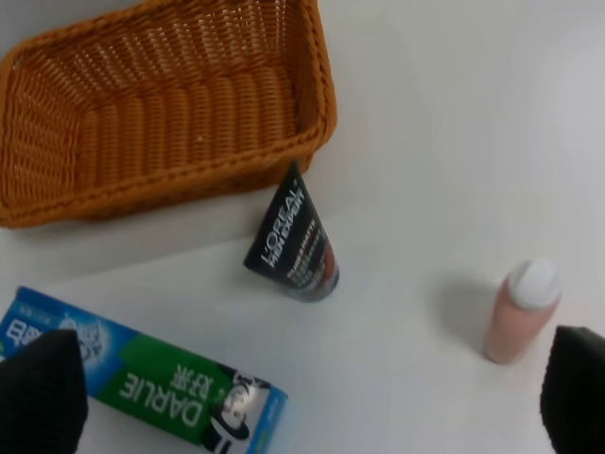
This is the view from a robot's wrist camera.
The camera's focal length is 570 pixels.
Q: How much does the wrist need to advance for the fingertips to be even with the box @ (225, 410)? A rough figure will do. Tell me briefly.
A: It's 22 cm.
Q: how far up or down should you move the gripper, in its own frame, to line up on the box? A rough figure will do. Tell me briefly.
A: Target offset 20 cm down.
